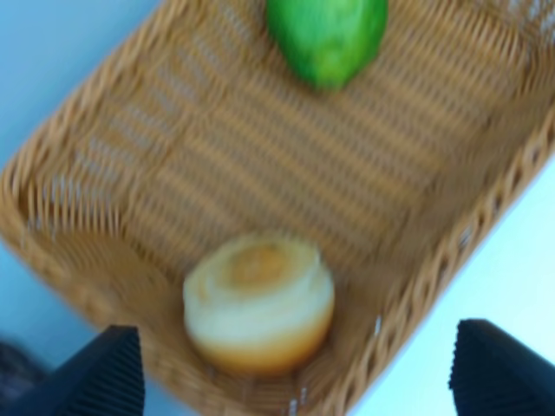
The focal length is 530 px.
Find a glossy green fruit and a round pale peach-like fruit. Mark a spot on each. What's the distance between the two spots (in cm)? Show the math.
Glossy green fruit: at (327, 35), depth ≈ 25.1 cm
Round pale peach-like fruit: at (259, 302), depth ≈ 22.8 cm
Difference across the image ≈ 12.7 cm
Depth difference = 25.1 - 22.8 = 2.3 cm
Total distance = √(difference across the image² + depth difference²) = √(12.7² + 2.3²) = 12.9 cm
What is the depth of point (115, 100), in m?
0.264
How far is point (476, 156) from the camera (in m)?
0.264
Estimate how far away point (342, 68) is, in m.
0.262
